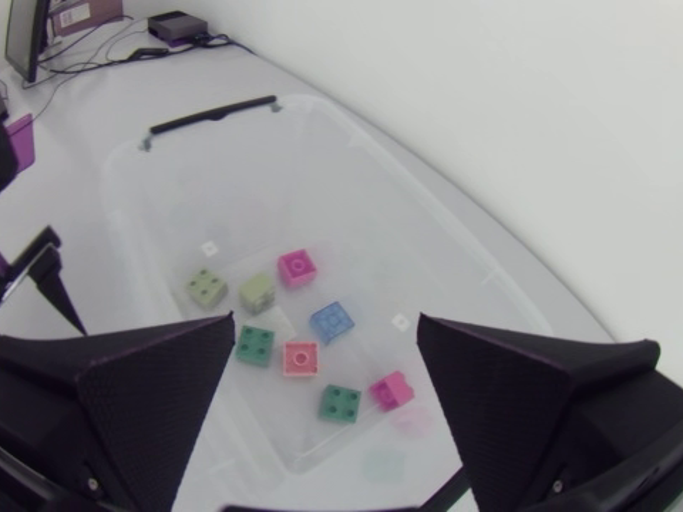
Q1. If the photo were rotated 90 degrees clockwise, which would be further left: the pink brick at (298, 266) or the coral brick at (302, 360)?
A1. The coral brick.

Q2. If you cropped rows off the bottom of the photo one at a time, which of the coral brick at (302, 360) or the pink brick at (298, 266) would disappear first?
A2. The coral brick.

